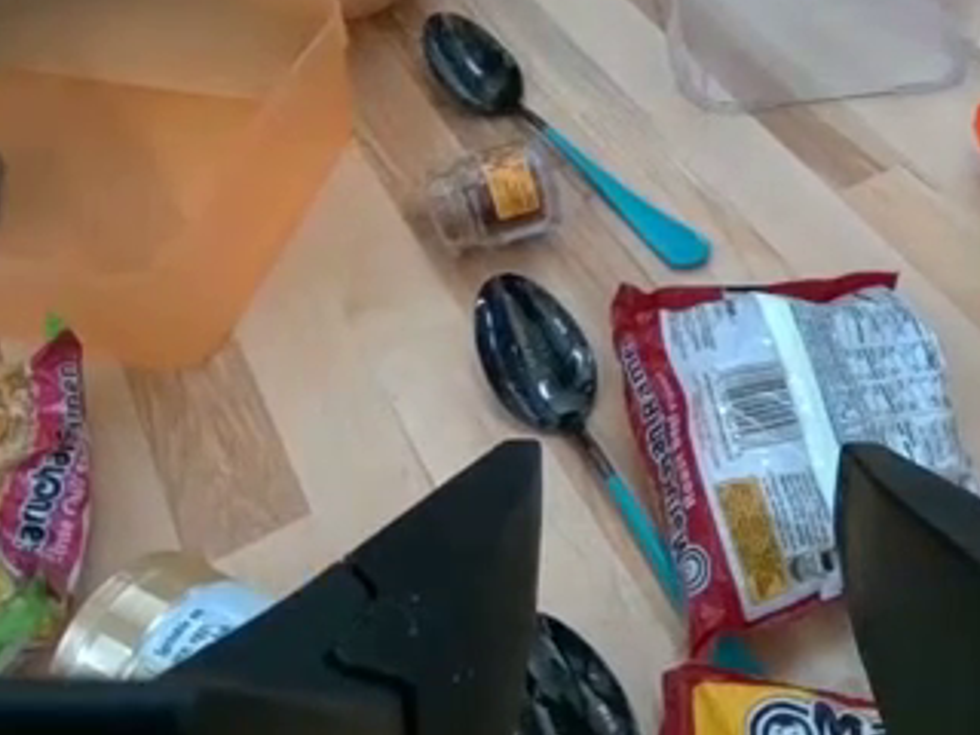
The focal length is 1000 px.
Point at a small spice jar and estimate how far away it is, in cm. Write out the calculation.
Location: (491, 194)
Edges: (429, 213), (554, 182)
Span in the image = √((554 - 429)² + (213 - 182)²) = 129 px
Real span ≈ 5.5 cm
Distance = focal length · real span / span in the image = 1000 · 5.5 / 129 = 42.6 cm
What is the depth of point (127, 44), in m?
0.519
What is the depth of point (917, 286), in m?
0.421
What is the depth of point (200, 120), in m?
0.511
